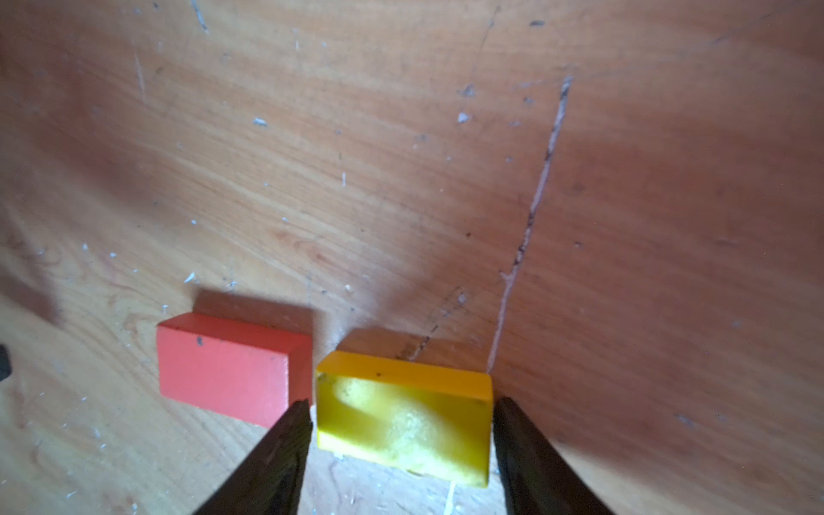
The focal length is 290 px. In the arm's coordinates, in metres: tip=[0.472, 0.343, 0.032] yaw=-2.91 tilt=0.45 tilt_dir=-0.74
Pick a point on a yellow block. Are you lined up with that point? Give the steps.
Yellow block: pixel (401, 419)
Spot straight below the gripper: (406, 417)
Gap right in the picture ≈ -0.001 m
Gap up in the picture ≈ 0.002 m
Picture right, in the arm's axes = (cos(yaw), sin(yaw)) = (cos(-2.91), sin(-2.91)) = (-0.973, -0.230)
Picture up, in the arm's axes = (-sin(yaw), cos(yaw)) = (0.230, -0.973)
Move = gap right × picture right + gap up × picture up = -0.001 × (-0.973, -0.230) + 0.002 × (0.230, -0.973) = (0.001, -0.002) m
New position = tip + move = (0.472, 0.343) + (0.001, -0.002) = (0.473, 0.341) m
Length of the move = √(0.001² + (-0.002)²) = 0.002 m
Lined up (within 0.02 m)? 0.002 < 0.02, so yes
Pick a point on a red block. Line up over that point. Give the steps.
Red block: pixel (223, 361)
Spot straight below the gripper: (406, 417)
Gap right in the picture ≈ -0.070 m
Gap up in the picture ≈ 0.010 m
Picture right, in the arm's axes = (cos(yaw), sin(yaw)) = (cos(-2.91), sin(-2.91)) = (-0.973, -0.230)
Picture up, in the arm's axes = (-sin(yaw), cos(yaw)) = (0.230, -0.973)
Move = gap right × picture right + gap up × picture up = -0.070 × (-0.973, -0.230) + 0.010 × (0.230, -0.973) = (0.070, 0.006) m
New position = tip + move = (0.472, 0.343) + (0.070, 0.006) = (0.542, 0.349) m
Length of the move = √(0.070² + 0.006²) = 0.070 m
Lined up to begin with (within 0.02 m)? 0.070 ≥ 0.02, so no
